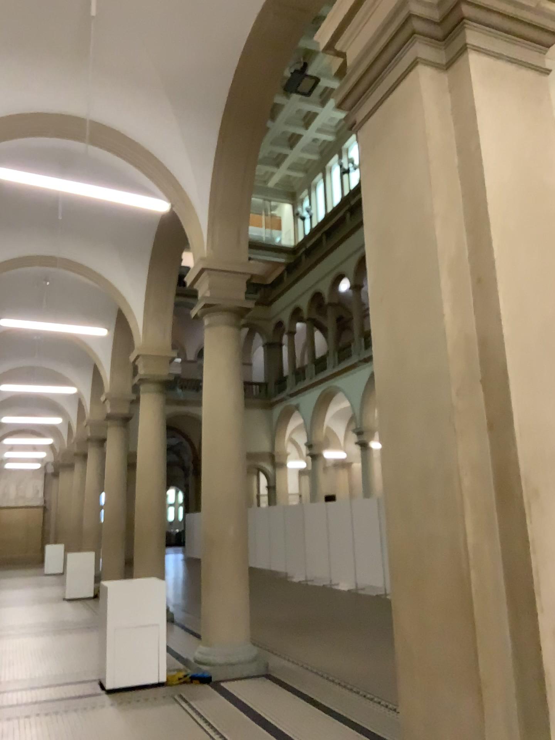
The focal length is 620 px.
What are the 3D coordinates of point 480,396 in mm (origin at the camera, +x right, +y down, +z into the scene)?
(922, 129, 2848)

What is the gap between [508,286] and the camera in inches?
115

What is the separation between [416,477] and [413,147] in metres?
1.71

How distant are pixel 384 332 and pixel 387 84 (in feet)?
4.70

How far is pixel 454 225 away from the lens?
3.11 metres

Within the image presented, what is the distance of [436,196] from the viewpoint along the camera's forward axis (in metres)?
3.14

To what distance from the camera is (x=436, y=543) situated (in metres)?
2.91

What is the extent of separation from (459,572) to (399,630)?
1.75 feet

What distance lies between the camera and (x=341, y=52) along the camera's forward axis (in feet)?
13.0

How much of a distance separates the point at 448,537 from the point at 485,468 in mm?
369

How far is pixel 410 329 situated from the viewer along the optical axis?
318 cm

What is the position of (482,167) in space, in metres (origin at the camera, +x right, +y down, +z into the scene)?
(1.01, -0.99, 3.09)

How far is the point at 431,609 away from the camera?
2898mm

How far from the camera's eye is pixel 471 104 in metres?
3.16

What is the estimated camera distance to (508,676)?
2566mm

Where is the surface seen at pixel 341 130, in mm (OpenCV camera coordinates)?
(401, -1525, 3986)
